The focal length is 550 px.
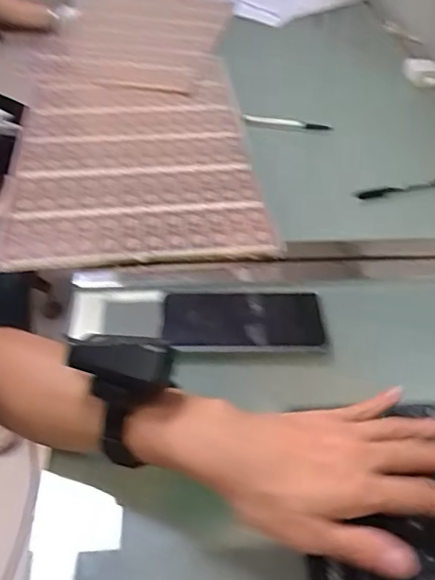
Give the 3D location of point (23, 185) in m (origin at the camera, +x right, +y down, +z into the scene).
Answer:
(-0.233, -0.126, 0.659)

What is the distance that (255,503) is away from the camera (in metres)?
0.336

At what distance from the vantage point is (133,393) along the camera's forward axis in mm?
356

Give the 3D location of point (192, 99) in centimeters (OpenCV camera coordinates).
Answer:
(-3.8, -29.0, 83.1)

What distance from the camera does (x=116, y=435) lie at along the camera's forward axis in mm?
372

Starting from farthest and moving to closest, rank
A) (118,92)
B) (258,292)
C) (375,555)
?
(118,92) → (258,292) → (375,555)

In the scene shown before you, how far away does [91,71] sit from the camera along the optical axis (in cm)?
88.8

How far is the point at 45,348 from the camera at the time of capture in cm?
42.0

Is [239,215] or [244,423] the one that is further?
[239,215]

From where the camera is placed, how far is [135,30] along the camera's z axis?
1067 millimetres

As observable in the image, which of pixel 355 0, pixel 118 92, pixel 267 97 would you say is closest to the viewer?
pixel 118 92

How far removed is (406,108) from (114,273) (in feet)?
2.332

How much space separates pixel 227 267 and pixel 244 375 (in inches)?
5.38

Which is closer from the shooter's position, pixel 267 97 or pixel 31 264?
pixel 31 264

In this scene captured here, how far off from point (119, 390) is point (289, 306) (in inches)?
8.75

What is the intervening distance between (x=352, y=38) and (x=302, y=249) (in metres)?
0.742

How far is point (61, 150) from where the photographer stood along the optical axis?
72.0cm

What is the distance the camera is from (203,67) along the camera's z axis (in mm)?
913

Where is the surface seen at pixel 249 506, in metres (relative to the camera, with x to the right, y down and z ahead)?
(0.020, 0.133, 0.337)

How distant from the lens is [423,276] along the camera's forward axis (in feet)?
1.928

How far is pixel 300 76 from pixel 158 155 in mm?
539

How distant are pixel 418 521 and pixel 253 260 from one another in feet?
0.998

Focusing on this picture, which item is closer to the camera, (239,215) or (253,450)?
(253,450)
